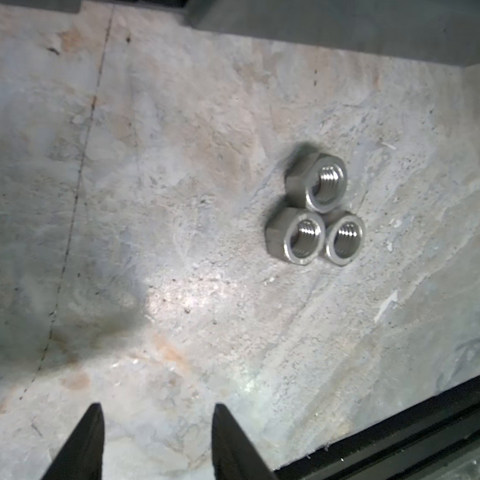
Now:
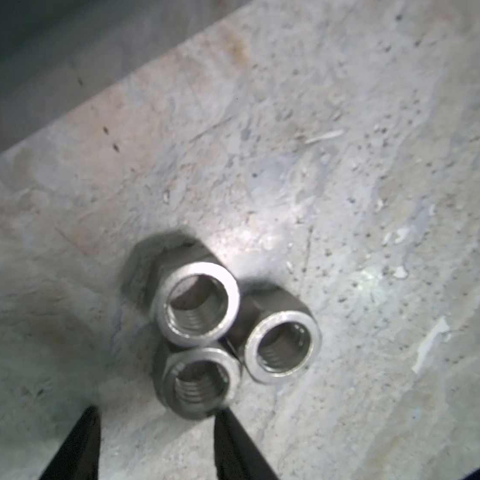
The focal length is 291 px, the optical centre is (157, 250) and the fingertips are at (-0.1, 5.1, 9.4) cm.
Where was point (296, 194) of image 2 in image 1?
[369, 167]
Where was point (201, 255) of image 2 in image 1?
[333, 162]
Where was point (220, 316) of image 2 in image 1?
[330, 200]
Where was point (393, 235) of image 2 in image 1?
[394, 221]
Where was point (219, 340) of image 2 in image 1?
[323, 214]
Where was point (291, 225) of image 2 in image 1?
[360, 183]
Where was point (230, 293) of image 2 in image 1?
[340, 191]
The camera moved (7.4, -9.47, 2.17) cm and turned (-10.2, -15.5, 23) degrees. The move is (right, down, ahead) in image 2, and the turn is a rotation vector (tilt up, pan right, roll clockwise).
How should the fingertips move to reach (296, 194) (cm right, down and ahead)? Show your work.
In image 1: (369, 167)
Lens distortion: small
Corrected for the turn = (369, 167) rotated by (10.2, 15.5, -23) degrees = (469, -59)
Disparity in y = -59 - 194 = -253 px
Pixels from centre = -59 - 250 = -309 px
Depth = (focal length · move down - pixels from centre · move ahead) / disparity = (291 · (-9.47) - (-309) · 2.17) / (-253) = (-2755.77 - (-670.53)) / (-253) = -2085.24 / (-253) = 8.2 cm
Right of the camera = (x - centre x) · depth / focal length = (296 - 157) · 8.2 / 291 = 3.9 cm
Down from the camera = (y - centre y) · depth / focal length = (194 - 250) · 8.2 / 291 = -1.6 cm
Offset = (right, down, depth) - fingertips = (3.9, -1.6, 8.2) - (-0.1, 5.1, 9.4) = (4.0, -6.7, -1.2) cm
Between the fingers? no
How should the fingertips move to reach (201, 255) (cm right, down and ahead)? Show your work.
In image 1: (333, 162)
Lens distortion: small
Corrected for the turn = (333, 162) rotated by (10.2, 15.5, -23) degrees = (409, -33)
Disparity in y = -33 - 255 = -288 px
Pixels from centre = -33 - 250 = -283 px
Depth = (focal length · move down - pixels from centre · move ahead) / disparity = (291 · (-9.47) - (-283) · 2.17) / (-288) = (-2755.77 - (-614.11)) / (-288) = -2141.66 / (-288) = 7.4 cm
Right of the camera = (x - centre x) · depth / focal length = (201 - 157) · 7.4 / 291 = 1.1 cm
Down from the camera = (y - centre y) · depth / focal length = (255 - 250) · 7.4 / 291 = 0.1 cm
Offset = (right, down, depth) - fingertips = (1.1, 0.1, 7.4) - (-0.1, 5.1, 9.4) = (1.2, -5.0, -2.0) cm
Between the fingers? no
